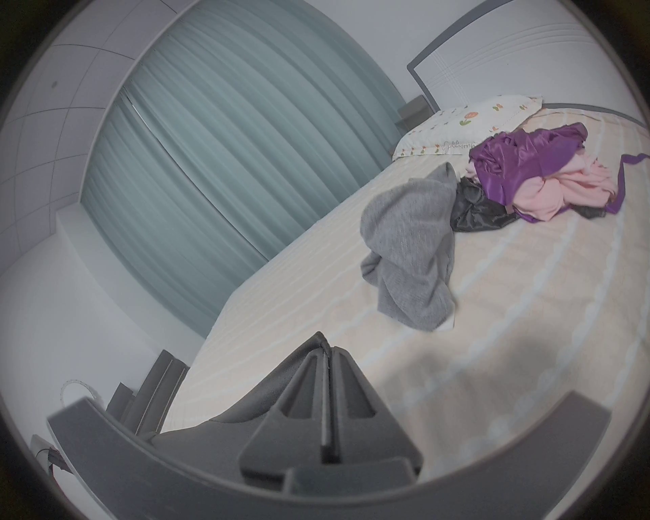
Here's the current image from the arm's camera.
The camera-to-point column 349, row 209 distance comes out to 810 mm.
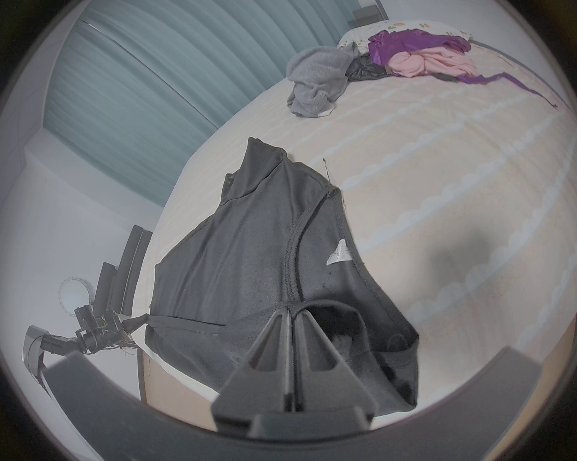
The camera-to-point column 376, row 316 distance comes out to 101 mm.
